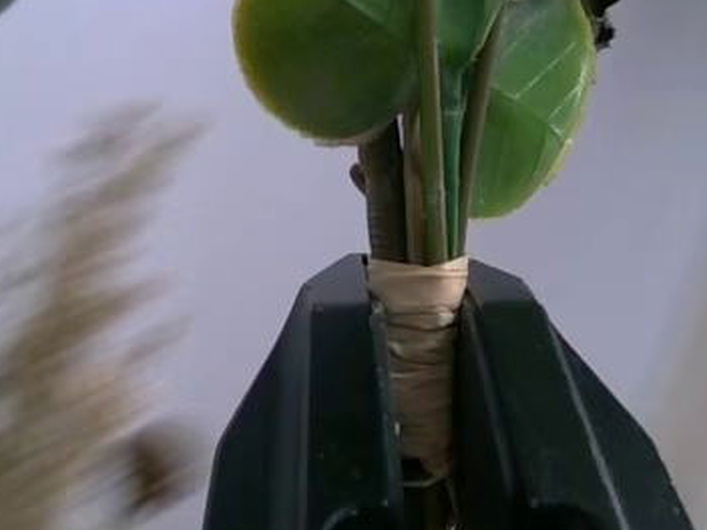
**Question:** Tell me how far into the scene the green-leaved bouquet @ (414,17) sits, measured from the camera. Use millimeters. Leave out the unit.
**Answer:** 79

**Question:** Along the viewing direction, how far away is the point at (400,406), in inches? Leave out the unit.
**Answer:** 3.4

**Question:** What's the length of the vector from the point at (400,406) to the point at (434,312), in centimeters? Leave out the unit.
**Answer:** 1.2

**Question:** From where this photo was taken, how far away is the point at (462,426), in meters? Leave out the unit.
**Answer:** 0.085

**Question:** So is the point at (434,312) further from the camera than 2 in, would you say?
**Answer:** Yes.

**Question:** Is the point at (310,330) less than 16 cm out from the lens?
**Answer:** Yes.

